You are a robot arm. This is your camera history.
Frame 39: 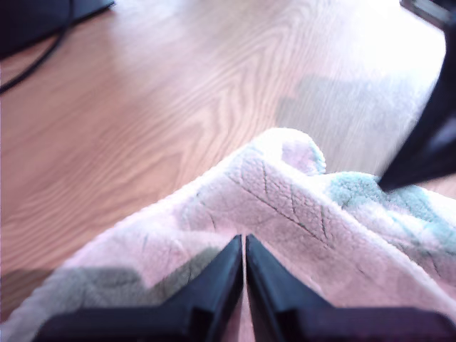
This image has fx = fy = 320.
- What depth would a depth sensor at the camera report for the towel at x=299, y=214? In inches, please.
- approximately 6.8 inches
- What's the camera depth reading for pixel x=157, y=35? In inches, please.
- approximately 12.4 inches
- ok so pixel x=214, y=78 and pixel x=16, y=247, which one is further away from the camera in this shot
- pixel x=214, y=78
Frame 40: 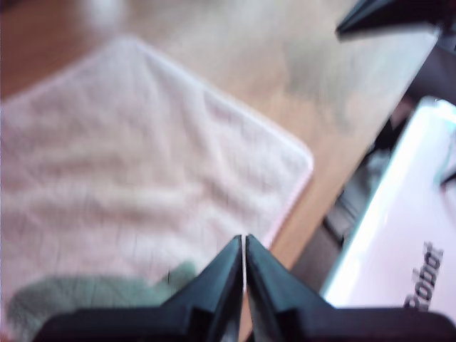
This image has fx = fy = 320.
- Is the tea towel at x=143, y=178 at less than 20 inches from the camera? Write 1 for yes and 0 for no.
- 1
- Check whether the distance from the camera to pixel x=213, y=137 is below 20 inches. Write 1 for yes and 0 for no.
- 1
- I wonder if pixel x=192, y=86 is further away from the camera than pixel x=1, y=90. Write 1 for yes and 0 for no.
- 1
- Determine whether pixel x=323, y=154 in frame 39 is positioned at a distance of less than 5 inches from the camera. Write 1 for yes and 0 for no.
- 0
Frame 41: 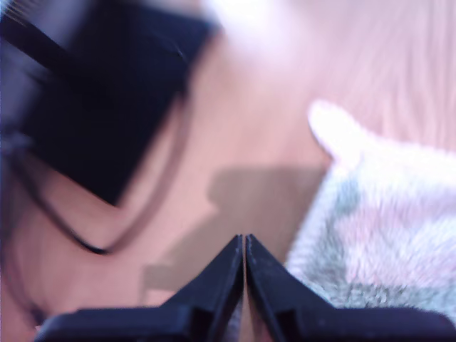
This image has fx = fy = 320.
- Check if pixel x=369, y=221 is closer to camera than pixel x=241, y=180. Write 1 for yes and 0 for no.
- 1
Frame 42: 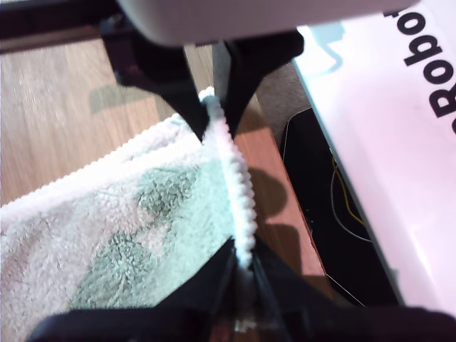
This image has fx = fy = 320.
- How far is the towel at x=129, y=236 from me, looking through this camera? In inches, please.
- approximately 8.3 inches
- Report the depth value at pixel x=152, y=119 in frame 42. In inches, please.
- approximately 9.0 inches
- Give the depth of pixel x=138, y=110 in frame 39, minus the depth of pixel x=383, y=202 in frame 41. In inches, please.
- 2.3 inches
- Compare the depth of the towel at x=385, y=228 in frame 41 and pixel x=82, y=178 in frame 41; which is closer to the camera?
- the towel at x=385, y=228 in frame 41
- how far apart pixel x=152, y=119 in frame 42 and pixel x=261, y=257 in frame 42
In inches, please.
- approximately 6.0 inches
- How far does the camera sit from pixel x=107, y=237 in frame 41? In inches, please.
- approximately 10.2 inches
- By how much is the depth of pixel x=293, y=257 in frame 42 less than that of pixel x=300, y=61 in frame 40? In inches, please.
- 9.9 inches
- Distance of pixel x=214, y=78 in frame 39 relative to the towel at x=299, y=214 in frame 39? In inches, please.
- approximately 6.7 inches
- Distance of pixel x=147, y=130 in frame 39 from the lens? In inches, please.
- approximately 9.5 inches
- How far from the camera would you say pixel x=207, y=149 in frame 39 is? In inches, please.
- approximately 9.5 inches
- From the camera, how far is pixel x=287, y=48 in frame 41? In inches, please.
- approximately 9.9 inches
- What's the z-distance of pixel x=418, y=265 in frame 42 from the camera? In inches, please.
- approximately 7.0 inches
